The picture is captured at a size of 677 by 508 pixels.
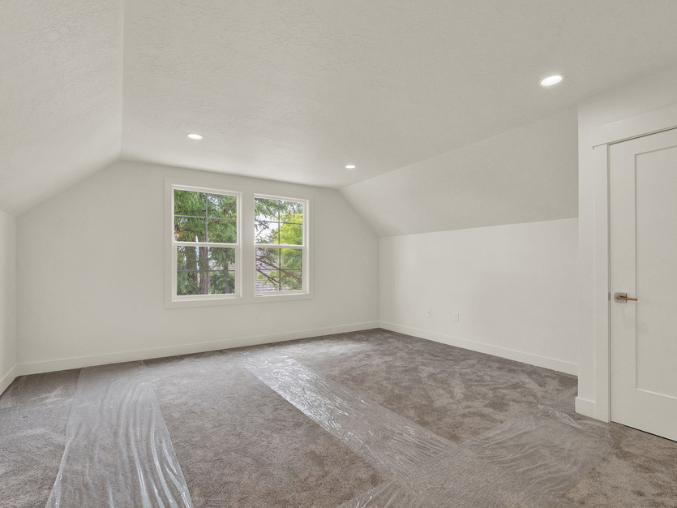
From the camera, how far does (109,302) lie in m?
4.13

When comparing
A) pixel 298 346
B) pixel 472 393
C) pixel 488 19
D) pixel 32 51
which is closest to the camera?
pixel 32 51

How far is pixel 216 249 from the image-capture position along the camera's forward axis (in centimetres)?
494

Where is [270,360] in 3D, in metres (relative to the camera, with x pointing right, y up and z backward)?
(-0.82, -1.29, -4.22)

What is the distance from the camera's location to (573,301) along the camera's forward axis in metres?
3.75

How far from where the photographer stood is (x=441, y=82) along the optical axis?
97.0 inches

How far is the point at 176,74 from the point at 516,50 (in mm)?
2098

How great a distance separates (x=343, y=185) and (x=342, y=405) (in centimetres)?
362

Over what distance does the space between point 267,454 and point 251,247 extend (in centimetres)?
334

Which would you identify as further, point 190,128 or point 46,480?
point 190,128

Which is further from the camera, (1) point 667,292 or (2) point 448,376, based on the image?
(2) point 448,376

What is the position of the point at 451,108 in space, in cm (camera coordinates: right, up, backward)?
(91, 117, -288)

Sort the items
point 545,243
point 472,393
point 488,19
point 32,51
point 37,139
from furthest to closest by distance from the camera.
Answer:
point 545,243 > point 472,393 > point 37,139 > point 488,19 > point 32,51

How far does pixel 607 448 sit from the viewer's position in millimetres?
2215

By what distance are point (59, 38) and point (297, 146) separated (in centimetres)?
234

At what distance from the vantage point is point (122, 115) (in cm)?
292

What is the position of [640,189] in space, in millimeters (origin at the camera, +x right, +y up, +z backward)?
(2131, 452, -2516)

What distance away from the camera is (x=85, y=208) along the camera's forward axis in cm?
404

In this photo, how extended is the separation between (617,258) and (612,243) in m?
0.12

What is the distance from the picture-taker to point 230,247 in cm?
504

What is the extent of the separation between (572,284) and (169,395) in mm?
4162

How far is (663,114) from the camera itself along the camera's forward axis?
240 cm

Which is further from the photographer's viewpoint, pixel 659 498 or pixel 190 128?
pixel 190 128
